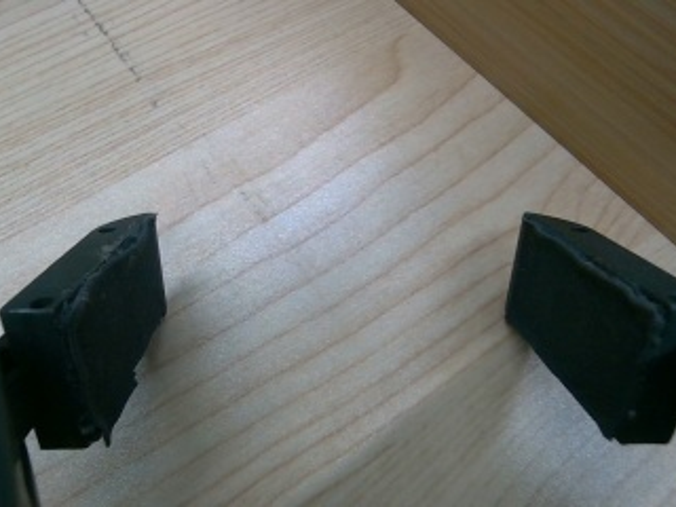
Is the point at x=465, y=77 further away from the camera than the point at x=317, y=389? (Y/N) Y.
Distance of the point at x=402, y=41 from the lens? 13.7 centimeters.
Find the depth of the point at x=104, y=290. 6.6 centimeters.
